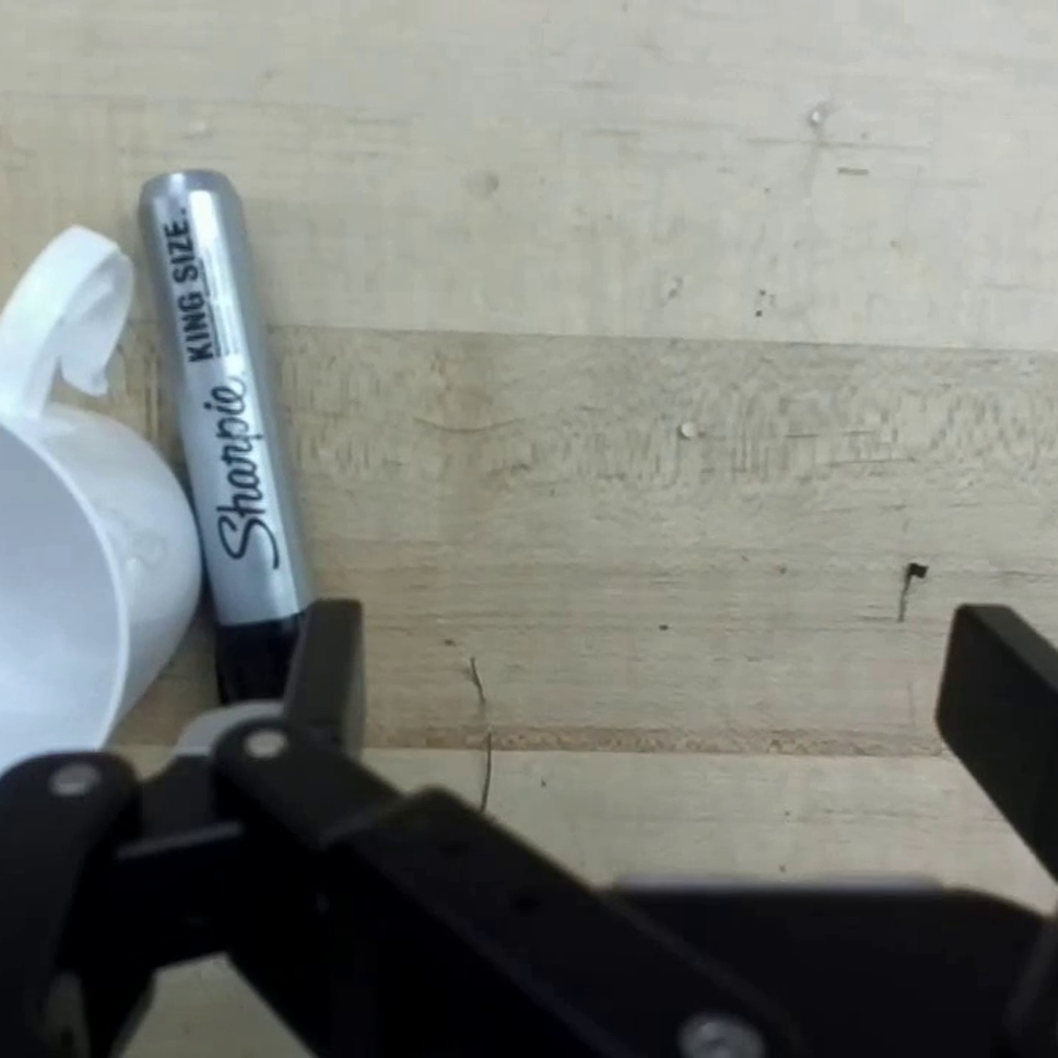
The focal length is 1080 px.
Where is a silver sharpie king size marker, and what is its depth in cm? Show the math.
Pixel: (229, 406)
Opposite edges: (180, 441), (281, 423)
Apparent size = √((281 − 180)² + (441 − 423)²) = 103 px
Physical size ≈ 2.0 cm
Depth = focal length × physical size / apparent size = 1080 × 2.0 / 103 = 21.0 cm
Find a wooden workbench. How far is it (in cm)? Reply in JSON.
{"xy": [684, 513], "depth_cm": 23.9}
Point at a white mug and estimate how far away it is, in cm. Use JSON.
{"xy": [146, 566], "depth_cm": 17.6}
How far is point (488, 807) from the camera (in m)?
0.244
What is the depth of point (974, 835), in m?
0.250
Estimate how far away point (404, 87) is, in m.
0.227
